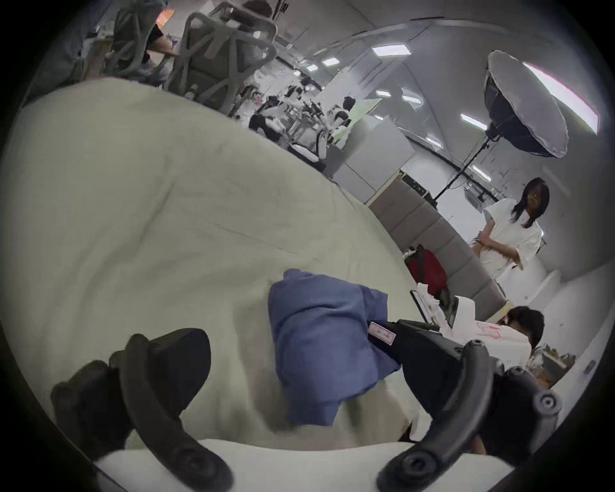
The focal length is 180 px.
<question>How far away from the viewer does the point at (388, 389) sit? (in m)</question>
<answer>0.208</answer>
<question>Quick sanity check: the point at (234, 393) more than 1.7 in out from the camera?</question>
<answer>Yep.</answer>
